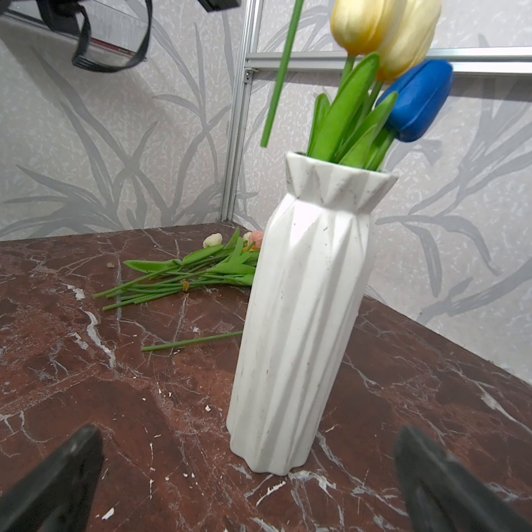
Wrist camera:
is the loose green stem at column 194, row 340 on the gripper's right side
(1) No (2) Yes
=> 1
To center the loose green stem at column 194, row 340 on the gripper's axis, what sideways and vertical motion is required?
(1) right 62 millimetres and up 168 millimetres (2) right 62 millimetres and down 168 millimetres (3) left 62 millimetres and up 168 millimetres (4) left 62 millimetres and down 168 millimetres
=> 4
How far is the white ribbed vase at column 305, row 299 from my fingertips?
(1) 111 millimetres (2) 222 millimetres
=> 1
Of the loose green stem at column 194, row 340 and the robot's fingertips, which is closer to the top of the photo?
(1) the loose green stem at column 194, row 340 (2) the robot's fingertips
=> 1
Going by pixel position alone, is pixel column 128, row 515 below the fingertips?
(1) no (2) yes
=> 2
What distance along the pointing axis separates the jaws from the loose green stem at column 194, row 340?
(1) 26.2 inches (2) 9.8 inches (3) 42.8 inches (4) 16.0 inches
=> 2
